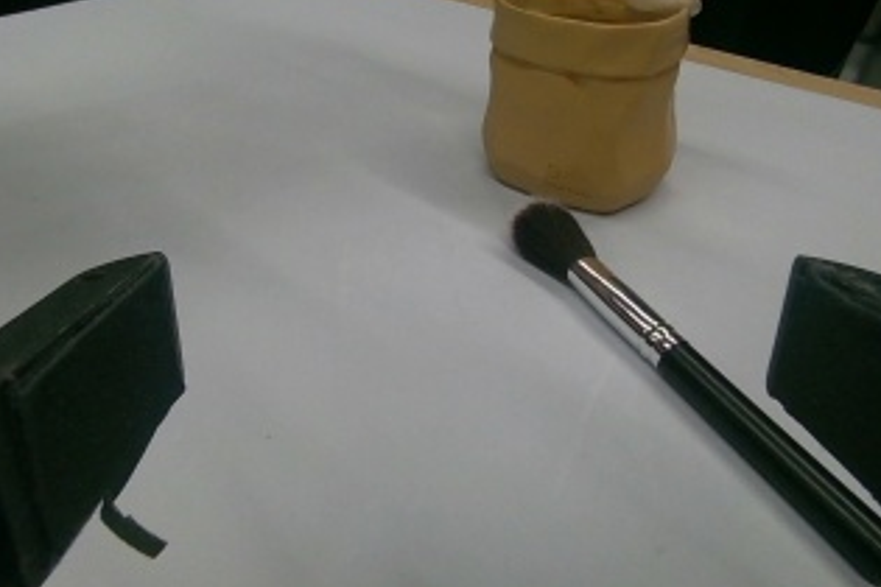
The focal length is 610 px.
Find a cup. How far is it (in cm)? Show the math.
Location: (580, 121)
Opposite edges: (494, 83), (672, 104)
Span in the image = sqrt((672 - 494)^2 + (104 - 83)^2) = 179 px
True span ≈ 7.1 cm
Distance = focal length * true span / span in the image = 610 * 7.1 / 179 = 24.2 cm
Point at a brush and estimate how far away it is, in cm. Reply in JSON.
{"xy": [555, 247], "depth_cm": 21.9}
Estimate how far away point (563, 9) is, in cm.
27.2
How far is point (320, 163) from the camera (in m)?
0.29
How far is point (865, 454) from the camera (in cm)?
7.3
